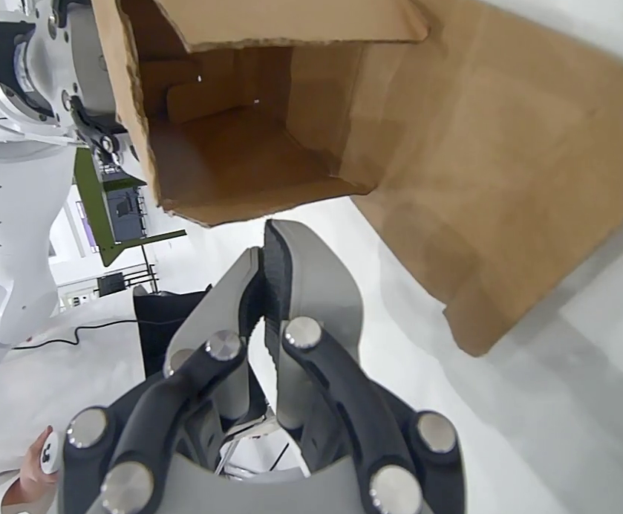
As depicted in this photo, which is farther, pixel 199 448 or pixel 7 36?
pixel 7 36

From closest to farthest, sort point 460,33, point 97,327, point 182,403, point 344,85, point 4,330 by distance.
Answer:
point 182,403, point 460,33, point 344,85, point 4,330, point 97,327

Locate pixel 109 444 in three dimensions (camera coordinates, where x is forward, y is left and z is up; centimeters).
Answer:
(6.2, 3.8, -3.5)

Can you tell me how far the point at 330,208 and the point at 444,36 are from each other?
0.095 meters

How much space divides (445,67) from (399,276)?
0.076 m

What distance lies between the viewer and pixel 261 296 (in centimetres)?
11.0

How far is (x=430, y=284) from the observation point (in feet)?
0.429

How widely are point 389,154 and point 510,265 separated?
0.185ft

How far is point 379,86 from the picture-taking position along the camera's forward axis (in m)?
0.123

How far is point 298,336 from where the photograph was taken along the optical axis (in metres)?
0.082

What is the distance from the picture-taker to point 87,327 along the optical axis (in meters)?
0.761

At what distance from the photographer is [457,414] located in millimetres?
136

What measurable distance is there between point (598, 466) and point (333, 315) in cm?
8.1

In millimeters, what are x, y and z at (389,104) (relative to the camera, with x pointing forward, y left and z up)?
(122, -27, 54)

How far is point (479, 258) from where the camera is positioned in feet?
0.359

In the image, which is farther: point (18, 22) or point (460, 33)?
point (18, 22)

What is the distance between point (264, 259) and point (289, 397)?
4.3cm

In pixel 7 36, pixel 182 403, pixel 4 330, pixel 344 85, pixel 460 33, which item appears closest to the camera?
pixel 182 403

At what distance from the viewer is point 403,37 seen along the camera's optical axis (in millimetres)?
97

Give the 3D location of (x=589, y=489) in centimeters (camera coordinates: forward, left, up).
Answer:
(9.7, -7.6, -6.3)

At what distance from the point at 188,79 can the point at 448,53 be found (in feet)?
0.374

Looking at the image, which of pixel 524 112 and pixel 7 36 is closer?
pixel 524 112

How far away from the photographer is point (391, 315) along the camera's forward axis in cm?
15.7
